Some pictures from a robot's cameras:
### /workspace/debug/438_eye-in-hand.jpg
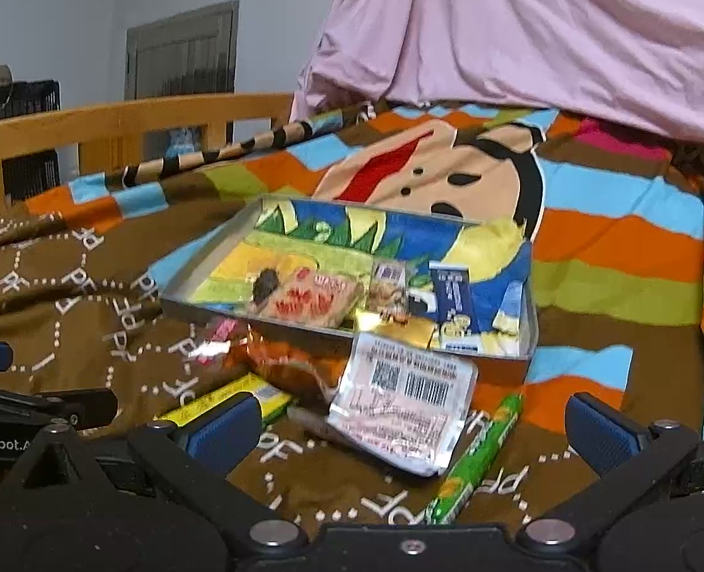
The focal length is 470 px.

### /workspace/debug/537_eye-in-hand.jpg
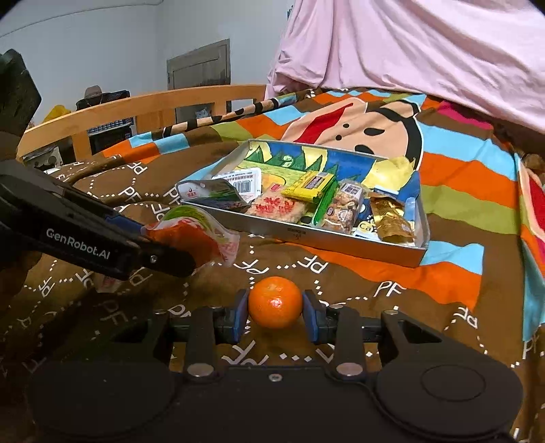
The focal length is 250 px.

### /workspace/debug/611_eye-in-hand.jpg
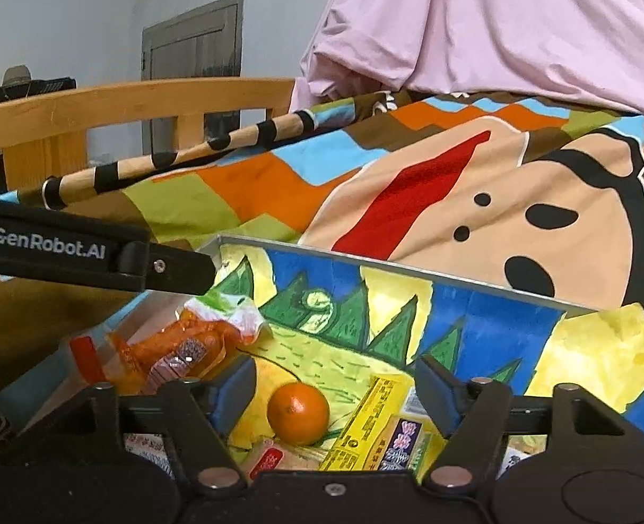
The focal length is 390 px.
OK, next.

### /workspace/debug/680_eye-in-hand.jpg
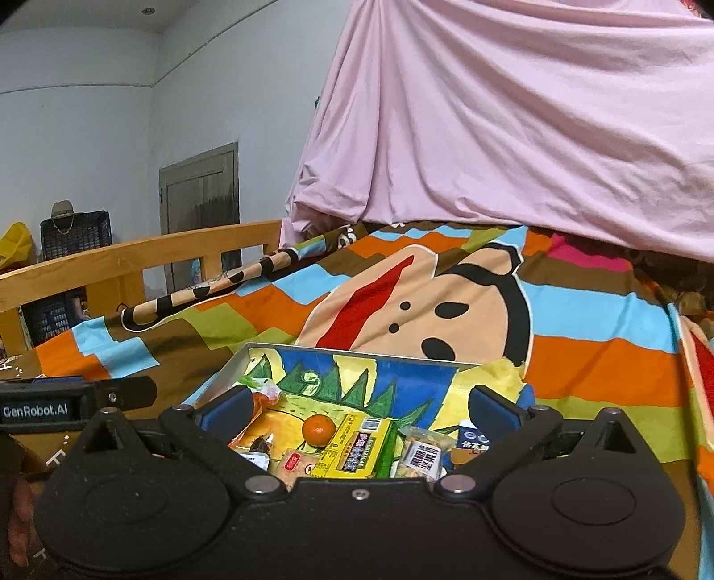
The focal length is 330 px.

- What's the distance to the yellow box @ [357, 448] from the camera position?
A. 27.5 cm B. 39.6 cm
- A
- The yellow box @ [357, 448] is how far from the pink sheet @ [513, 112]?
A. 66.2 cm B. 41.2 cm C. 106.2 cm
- A
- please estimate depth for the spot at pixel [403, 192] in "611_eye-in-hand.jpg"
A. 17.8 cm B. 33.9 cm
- B
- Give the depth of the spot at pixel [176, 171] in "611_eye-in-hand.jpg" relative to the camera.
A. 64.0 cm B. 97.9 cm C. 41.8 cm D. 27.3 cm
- C
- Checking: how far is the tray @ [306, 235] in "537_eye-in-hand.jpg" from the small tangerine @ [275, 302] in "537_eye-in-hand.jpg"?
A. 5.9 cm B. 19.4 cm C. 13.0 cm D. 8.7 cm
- B
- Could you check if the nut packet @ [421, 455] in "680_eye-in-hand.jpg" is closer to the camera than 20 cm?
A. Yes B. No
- B
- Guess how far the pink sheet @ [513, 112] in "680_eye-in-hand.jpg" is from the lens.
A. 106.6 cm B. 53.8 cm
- B
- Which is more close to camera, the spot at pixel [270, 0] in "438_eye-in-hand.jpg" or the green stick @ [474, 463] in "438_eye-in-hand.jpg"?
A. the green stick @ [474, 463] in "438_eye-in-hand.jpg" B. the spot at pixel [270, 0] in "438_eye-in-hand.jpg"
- A
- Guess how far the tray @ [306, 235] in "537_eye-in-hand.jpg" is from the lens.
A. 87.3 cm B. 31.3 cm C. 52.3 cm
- B
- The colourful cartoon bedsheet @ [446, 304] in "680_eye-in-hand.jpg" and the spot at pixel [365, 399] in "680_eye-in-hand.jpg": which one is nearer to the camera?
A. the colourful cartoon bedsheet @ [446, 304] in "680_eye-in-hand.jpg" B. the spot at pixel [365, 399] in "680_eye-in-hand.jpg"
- B
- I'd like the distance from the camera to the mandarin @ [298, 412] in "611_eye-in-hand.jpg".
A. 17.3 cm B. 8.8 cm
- A
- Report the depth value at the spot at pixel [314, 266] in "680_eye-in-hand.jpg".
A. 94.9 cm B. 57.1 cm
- B
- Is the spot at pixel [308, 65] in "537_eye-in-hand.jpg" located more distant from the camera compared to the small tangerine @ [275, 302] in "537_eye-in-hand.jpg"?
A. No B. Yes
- B
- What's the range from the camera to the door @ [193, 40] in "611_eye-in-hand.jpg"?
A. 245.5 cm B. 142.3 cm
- B
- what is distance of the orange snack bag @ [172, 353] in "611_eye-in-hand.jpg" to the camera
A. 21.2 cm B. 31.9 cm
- A
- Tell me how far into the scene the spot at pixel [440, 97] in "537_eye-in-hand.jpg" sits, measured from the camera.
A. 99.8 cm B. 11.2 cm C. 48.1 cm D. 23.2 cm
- C
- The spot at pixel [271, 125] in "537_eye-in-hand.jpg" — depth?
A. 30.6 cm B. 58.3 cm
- B
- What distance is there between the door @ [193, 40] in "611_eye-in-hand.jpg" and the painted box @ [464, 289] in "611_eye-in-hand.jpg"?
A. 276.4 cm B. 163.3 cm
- B
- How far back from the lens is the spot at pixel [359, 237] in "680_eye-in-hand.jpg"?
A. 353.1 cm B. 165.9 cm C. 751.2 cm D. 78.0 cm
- D
